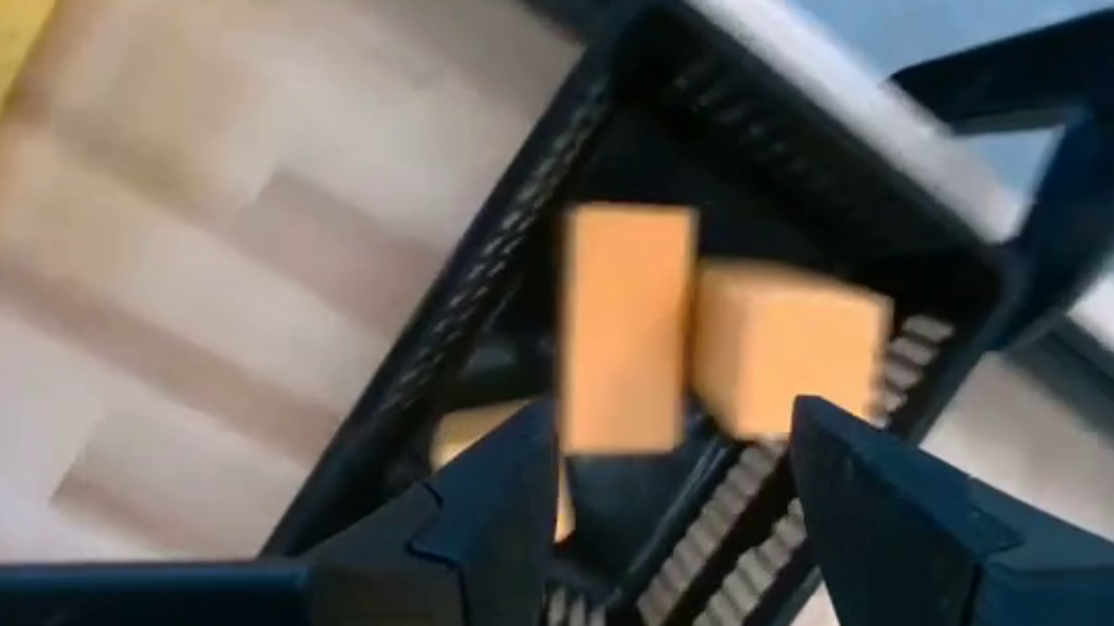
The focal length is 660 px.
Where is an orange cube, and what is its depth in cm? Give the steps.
Pixel: (790, 351)
Endpoints: (692, 343), (884, 367)
Size in the image = √((884 − 692)² + (367 − 343)²) = 193 px
Physical size ≈ 4.4 cm
Depth = focal length × physical size / size in the image = 660 × 4.4 / 193 = 15.0 cm
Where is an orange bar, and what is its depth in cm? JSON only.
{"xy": [629, 327], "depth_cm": 16.2}
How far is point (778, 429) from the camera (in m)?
0.142
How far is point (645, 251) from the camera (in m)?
0.160
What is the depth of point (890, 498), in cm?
7.3
